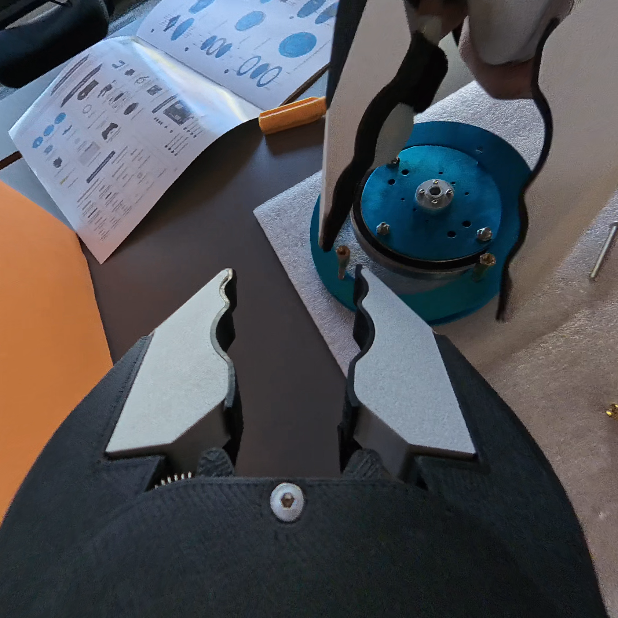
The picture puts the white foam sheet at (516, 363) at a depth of 0.155 meters.
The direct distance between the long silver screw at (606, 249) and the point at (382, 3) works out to 0.161 meters.
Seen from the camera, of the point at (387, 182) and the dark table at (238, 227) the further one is the dark table at (238, 227).
